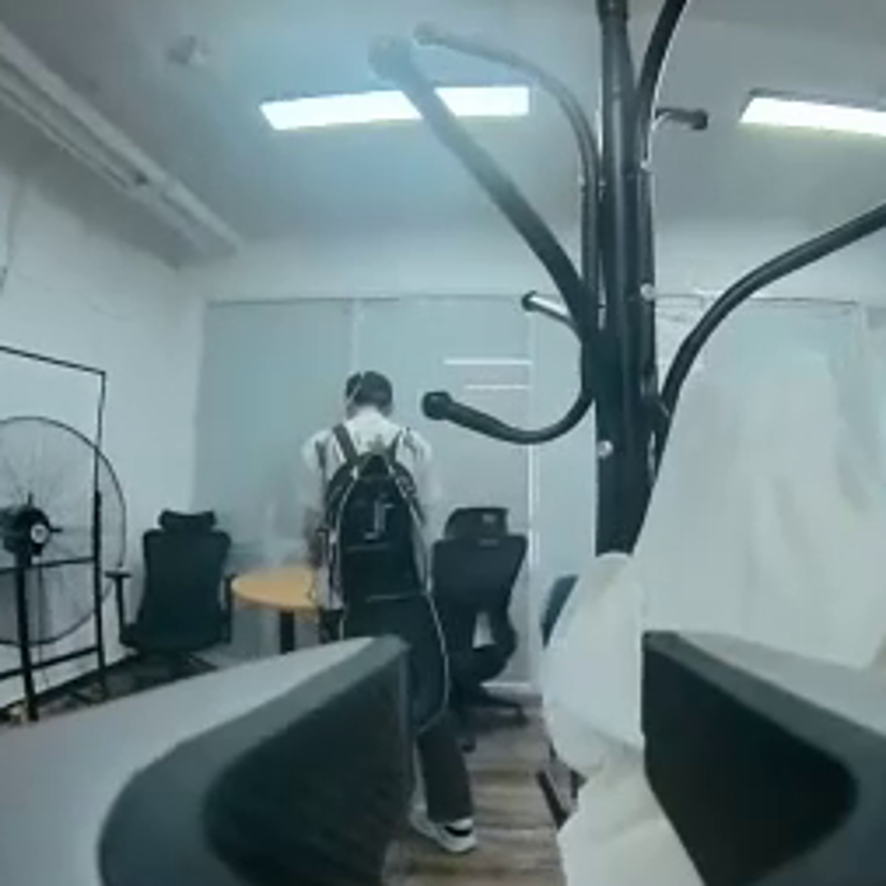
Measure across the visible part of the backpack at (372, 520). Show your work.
Actual size ≈ 46.3 cm
Endpoints: (372, 446), (372, 597)
Size in pixels = 597 − 446 = 151 px
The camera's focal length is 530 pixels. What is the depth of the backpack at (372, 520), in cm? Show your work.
Distance from the camera = focal length × actual size / size in pixels = 530 × 46.3 / 151 = 162.5 cm
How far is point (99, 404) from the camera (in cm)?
210.0
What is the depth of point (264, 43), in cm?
250.5
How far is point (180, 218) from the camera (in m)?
2.61
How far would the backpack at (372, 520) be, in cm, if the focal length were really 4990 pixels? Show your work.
Distance from the camera = focal length × actual size / size in pixels = 4990 × 46.3 / 151 = 1530.0 cm
